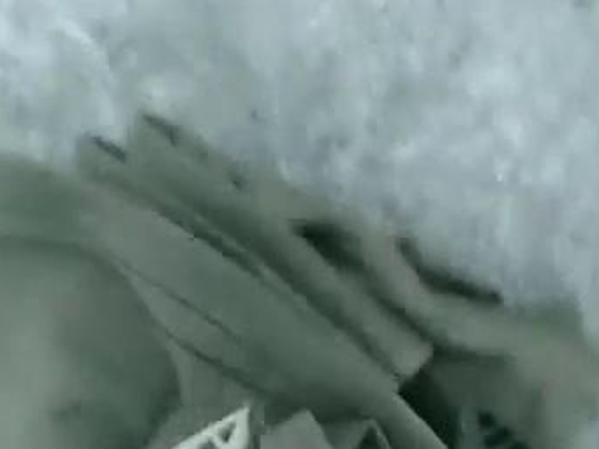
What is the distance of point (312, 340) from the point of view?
0.572ft

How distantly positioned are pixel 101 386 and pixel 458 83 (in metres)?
0.112

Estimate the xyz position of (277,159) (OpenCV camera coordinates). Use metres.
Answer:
(-0.005, -0.016, 0.201)

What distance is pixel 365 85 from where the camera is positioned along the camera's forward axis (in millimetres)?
200

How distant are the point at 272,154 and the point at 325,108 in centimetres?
1.7

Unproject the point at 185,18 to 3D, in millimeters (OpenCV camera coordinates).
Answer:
(-28, -50, 202)

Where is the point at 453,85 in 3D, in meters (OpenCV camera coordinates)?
(0.038, -0.034, 0.200)

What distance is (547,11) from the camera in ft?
0.654

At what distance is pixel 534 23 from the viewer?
7.85 inches

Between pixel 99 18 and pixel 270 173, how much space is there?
56mm

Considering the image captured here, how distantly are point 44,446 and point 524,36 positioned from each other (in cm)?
14.9

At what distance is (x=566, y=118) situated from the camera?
0.199 m

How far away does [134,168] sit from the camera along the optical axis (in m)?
0.192

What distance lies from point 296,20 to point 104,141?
0.184ft

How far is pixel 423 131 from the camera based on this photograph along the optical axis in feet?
0.656

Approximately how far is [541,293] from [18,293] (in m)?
0.125

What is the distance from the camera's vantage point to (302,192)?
0.650 ft

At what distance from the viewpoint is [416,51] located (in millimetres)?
200
